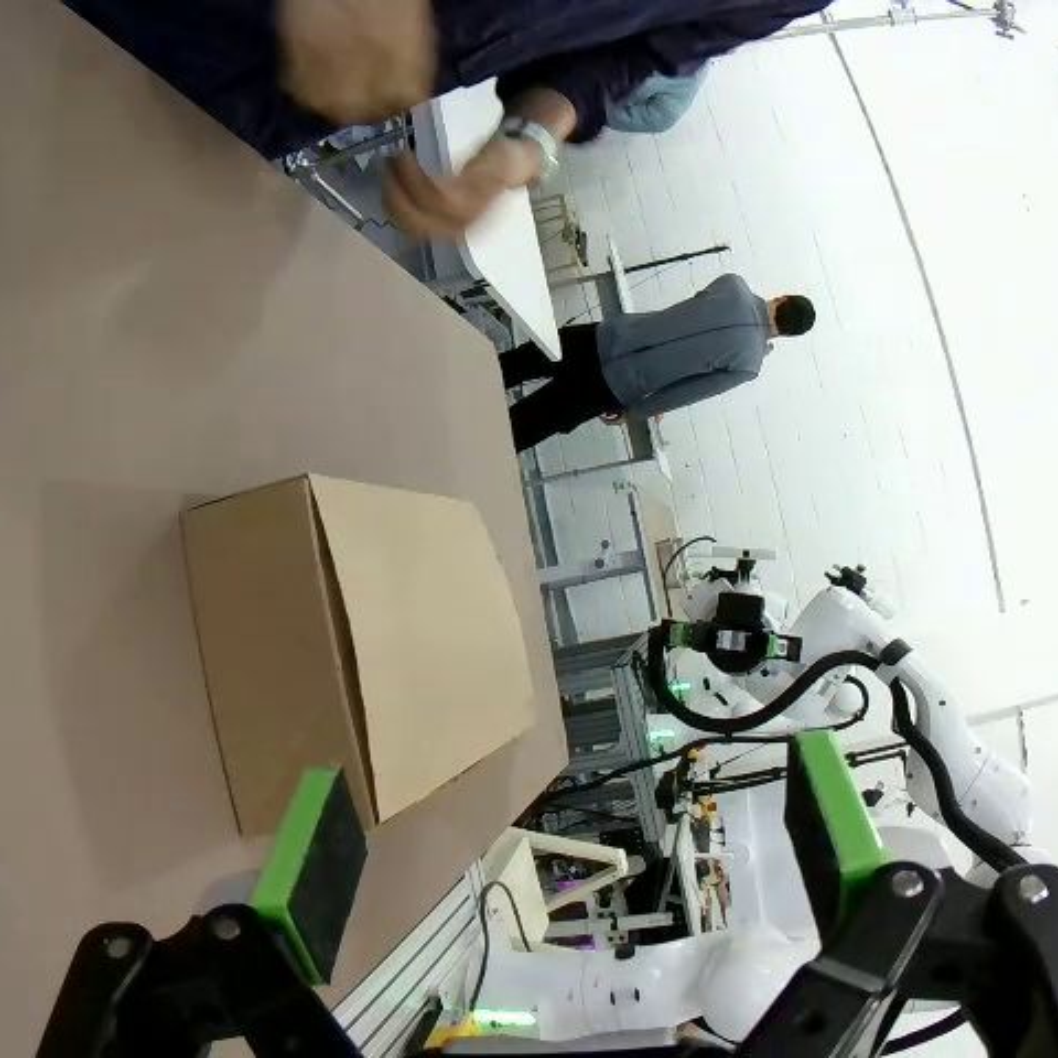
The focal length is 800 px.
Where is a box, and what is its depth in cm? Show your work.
Pixel: (360, 633)
Edge pixels: (325, 480), (396, 812)
Apparent span = sqrt((396 - 325)^2 + (812 - 480)^2) = 340 px
Actual span ≈ 17.5 cm
Distance from the camera = focal length * actual span / apparent span = 800 * 17.5 / 340 = 41.2 cm
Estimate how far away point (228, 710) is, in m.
0.393
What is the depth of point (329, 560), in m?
0.387
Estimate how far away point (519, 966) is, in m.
0.880
